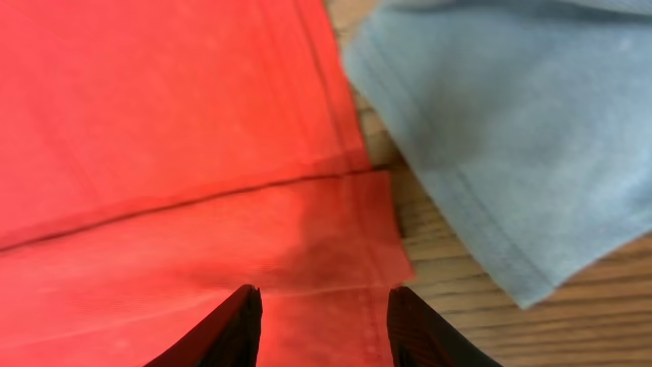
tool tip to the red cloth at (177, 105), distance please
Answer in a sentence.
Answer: The gap between the jaw tips and the red cloth at (177, 105) is about 4.0 inches.
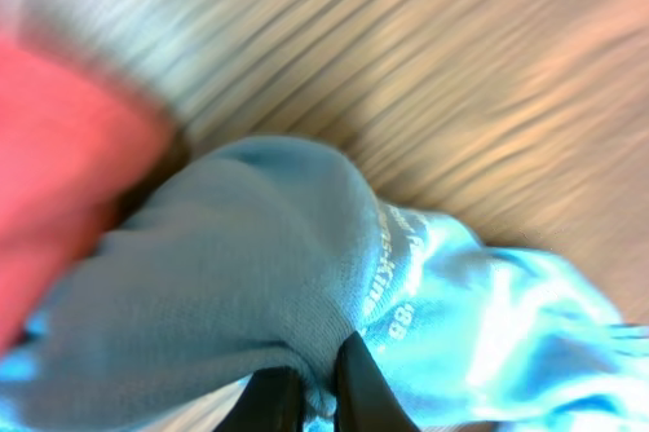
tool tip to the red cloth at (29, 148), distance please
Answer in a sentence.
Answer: The gap between the jaw tips and the red cloth at (29, 148) is about 5.4 inches.
